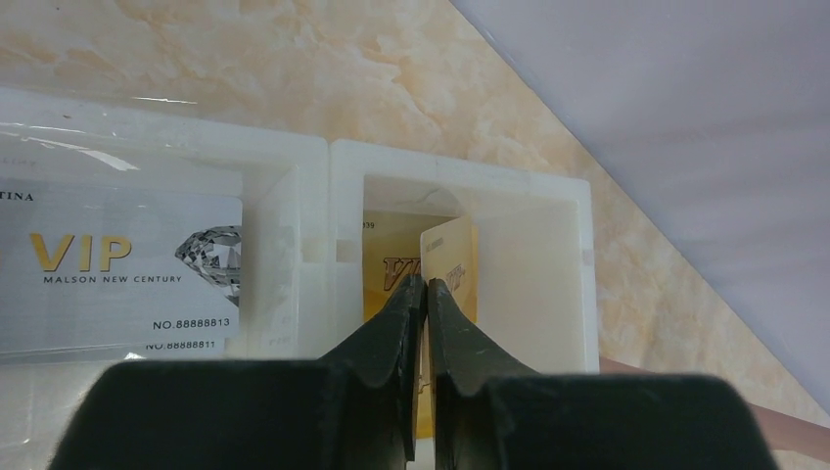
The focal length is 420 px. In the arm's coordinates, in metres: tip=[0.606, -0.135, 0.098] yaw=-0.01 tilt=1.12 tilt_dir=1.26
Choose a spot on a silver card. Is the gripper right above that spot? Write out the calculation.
Silver card: pixel (117, 269)
Where the gripper would land: (344, 294)
Error right in the image ≈ -0.092 m
Error up in the image ≈ 0.006 m
Image right, in the arm's axes = (cos(yaw), sin(yaw)) = (cos(-0.01), sin(-0.01)) = (1.000, -0.010)
Image up, in the arm's axes = (-sin(yaw), cos(yaw)) = (0.010, 1.000)
Move = error right · image right + error up · image up = -0.092 · (1.000, -0.010) + 0.006 · (0.010, 1.000) = (-0.092, 0.007) m
New position = tip + move = (0.606, -0.135) + (-0.092, 0.007) = (0.514, -0.128) m
Length of the move = √((-0.092)² + 0.007²) = 0.092 m
Lined up (within 0.02 m)? 0.092 ≥ 0.02, so no
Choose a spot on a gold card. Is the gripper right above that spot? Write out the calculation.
Gold card: pixel (382, 245)
Where the gripper would land: (344, 294)
Error right in the image ≈ 0.010 m
Error up in the image ≈ 0.023 m
Image right, in the arm's axes = (cos(yaw), sin(yaw)) = (cos(-0.01), sin(-0.01)) = (1.000, -0.010)
Image up, in the arm's axes = (-sin(yaw), cos(yaw)) = (0.010, 1.000)
Move = error right · image right + error up · image up = 0.010 · (1.000, -0.010) + 0.023 · (0.010, 1.000) = (0.010, 0.023) m
New position = tip + move = (0.606, -0.135) + (0.010, 0.023) = (0.616, -0.112) m
Length of the move = √(0.010² + 0.023²) = 0.025 m
Lined up (within 0.02 m)? 0.025 ≥ 0.02, so no
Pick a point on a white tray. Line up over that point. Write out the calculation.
White tray: pixel (460, 168)
Where the gripper would land: (344, 294)
Error right in the image ≈ 0.009 m
Error up in the image ≈ 0.043 m
Image right, in the arm's axes = (cos(yaw), sin(yaw)) = (cos(-0.01), sin(-0.01)) = (1.000, -0.010)
Image up, in the arm's axes = (-sin(yaw), cos(yaw)) = (0.010, 1.000)
Move = error right · image right + error up · image up = 0.009 · (1.000, -0.010) + 0.043 · (0.010, 1.000) = (0.009, 0.043) m
New position = tip + move = (0.606, -0.135) + (0.009, 0.043) = (0.615, -0.092) m
Length of the move = √(0.009² + 0.043²) = 0.044 m
Already lined up (within 0.02 m)? 0.044 ≥ 0.02, so no
